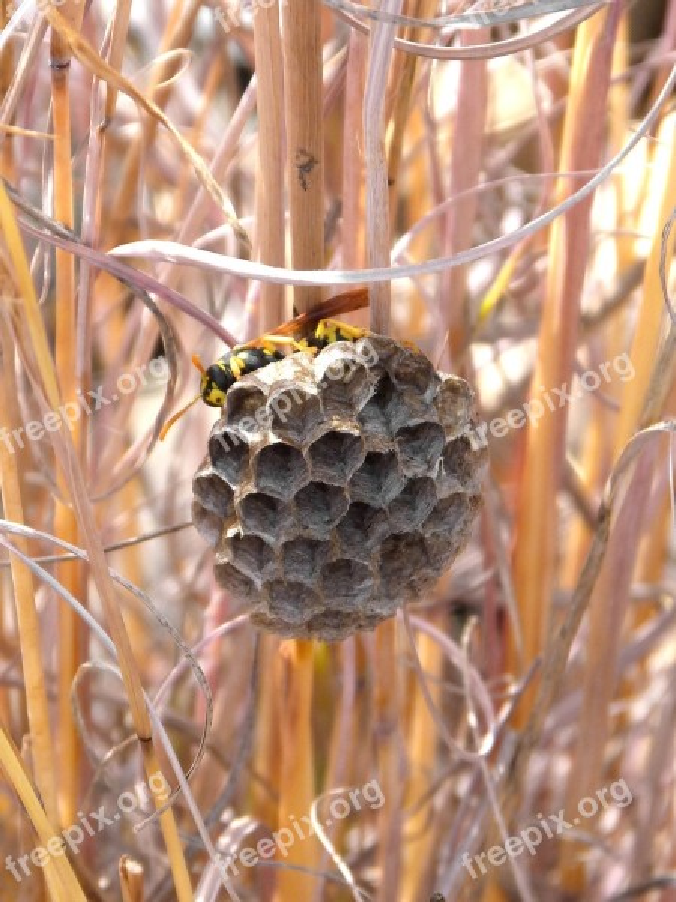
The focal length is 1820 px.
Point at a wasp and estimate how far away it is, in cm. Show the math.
Pixel: (271, 346)
Opposite edges: (159, 433), (367, 298)
Size in the image = √((367 − 159)² + (433 − 298)²) = 248 px
Actual size ≈ 2.6 cm
Depth = focal length × actual size ÷ size in the image = 1820 × 2.6 ÷ 248 = 19.1 cm
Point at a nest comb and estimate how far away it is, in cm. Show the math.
Pixel: (340, 486)
Opposite edges: (250, 609), (427, 360)
Size in the image = √((427 − 250)² + (609 − 360)²) = 305 px
Actual size ≈ 3.1 cm
Depth = focal length × actual size ÷ size in the image = 1820 × 3.1 ÷ 305 = 18.5 cm
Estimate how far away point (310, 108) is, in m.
0.182
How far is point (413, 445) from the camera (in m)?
0.183
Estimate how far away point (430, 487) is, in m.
0.183
